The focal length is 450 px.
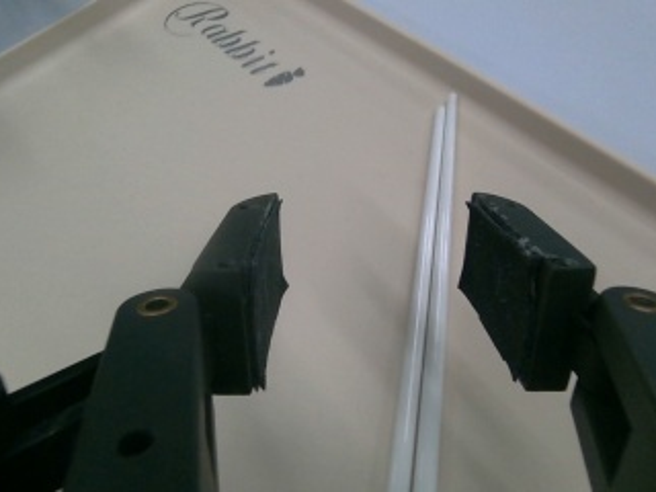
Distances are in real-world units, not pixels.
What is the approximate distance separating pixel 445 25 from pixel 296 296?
155mm

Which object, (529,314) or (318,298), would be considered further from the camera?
(318,298)

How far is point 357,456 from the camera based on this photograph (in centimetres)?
13.2

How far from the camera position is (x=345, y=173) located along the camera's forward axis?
0.18 meters

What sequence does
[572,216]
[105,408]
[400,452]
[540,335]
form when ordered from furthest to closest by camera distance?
[572,216], [400,452], [540,335], [105,408]

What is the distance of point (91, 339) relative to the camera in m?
0.17

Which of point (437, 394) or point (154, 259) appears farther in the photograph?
point (154, 259)

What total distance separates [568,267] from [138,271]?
0.16m

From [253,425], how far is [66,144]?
171mm

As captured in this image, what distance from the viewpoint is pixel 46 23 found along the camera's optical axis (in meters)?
0.29

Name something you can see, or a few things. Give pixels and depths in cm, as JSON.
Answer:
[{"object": "beige tray", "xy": [70, 185], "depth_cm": 21.0}]

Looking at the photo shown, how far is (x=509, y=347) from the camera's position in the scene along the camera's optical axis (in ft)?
0.28

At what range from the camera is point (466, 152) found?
6.88 inches

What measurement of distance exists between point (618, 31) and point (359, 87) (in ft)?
0.39

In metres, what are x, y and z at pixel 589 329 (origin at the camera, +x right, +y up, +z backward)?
(0.045, -0.014, -0.075)

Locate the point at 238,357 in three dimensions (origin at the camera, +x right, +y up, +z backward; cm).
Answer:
(-1.6, -2.0, -7.9)

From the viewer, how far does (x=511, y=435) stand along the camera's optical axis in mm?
126

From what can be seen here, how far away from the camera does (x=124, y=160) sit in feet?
0.69
